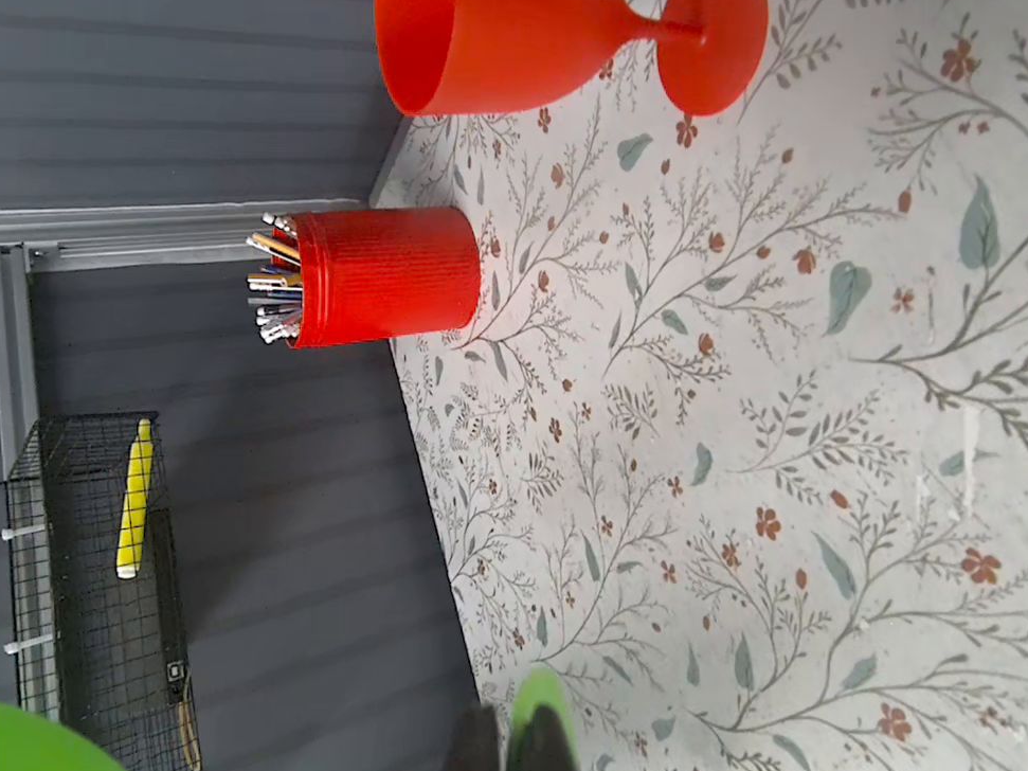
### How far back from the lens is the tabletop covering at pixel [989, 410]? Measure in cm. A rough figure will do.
27 cm

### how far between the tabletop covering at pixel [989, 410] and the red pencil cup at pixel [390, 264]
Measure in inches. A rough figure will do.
17 in

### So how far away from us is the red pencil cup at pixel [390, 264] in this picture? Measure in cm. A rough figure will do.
57 cm

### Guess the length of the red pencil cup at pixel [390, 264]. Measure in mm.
149 mm

